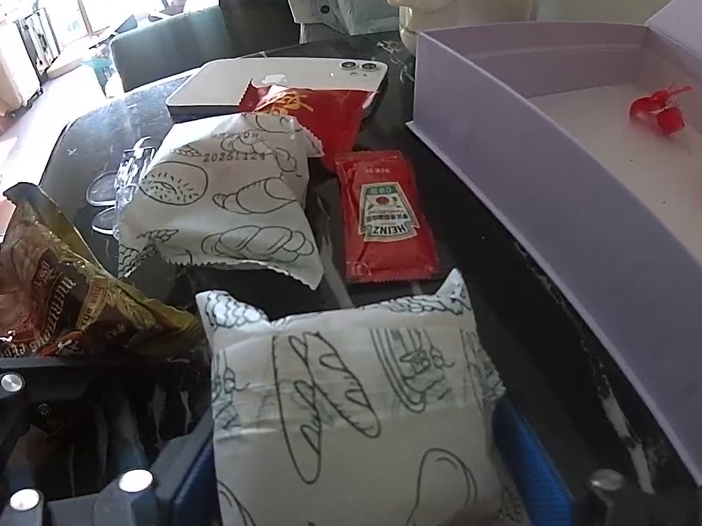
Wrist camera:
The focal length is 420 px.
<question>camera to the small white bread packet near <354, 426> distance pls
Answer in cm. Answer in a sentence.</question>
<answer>The z-distance from the camera to the small white bread packet near <354, 426> is 8.3 centimetres.</answer>
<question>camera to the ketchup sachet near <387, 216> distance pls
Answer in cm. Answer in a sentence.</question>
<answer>The z-distance from the camera to the ketchup sachet near <387, 216> is 17.4 centimetres.</answer>
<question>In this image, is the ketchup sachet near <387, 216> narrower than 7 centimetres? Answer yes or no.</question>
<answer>yes</answer>
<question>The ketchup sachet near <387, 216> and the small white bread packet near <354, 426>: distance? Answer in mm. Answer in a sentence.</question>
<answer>The straight-line distance between the ketchup sachet near <387, 216> and the small white bread packet near <354, 426> is 108 millimetres.</answer>
